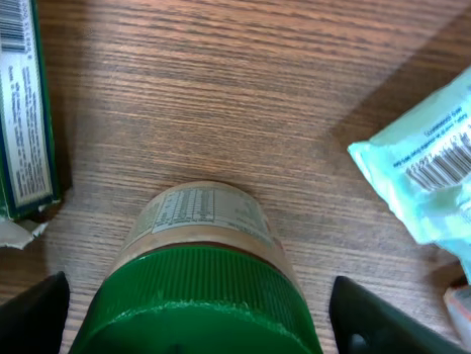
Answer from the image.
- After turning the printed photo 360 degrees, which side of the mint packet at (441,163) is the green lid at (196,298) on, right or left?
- left
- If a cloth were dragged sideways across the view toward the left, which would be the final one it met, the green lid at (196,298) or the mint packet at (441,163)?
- the green lid
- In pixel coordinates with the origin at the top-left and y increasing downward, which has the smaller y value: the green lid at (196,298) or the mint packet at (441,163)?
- the mint packet
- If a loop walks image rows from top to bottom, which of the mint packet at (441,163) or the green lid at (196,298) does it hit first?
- the mint packet
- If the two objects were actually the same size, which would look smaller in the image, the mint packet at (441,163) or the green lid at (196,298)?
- the mint packet
